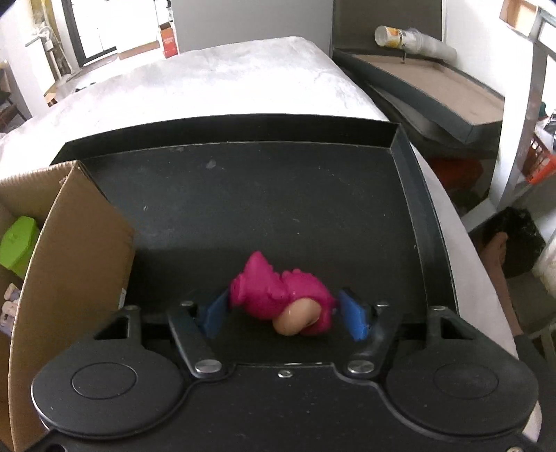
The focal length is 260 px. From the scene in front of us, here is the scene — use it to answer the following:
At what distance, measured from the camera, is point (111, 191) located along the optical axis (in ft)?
0.655

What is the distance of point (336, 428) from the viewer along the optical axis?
39 mm

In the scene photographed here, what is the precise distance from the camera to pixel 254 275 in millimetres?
131

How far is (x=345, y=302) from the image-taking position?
0.385 feet

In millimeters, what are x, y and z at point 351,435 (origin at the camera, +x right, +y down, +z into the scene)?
(12, 37, 37)

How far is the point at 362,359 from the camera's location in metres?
0.060

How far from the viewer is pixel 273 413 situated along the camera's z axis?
0.144ft

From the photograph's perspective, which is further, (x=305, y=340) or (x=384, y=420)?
(x=305, y=340)

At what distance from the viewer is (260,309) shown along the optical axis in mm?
126

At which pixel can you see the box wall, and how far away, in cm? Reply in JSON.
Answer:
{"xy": [73, 264], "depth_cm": 10.4}

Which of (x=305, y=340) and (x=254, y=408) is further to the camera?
(x=305, y=340)

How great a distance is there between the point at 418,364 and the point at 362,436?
0.026m

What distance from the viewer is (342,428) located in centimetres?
3.9

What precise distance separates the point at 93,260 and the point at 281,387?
0.440 ft

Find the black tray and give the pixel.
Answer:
(278, 195)

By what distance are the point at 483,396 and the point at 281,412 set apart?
0.047 meters

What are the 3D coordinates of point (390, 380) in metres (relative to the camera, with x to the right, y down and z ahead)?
(0.024, 0.032, 0.050)
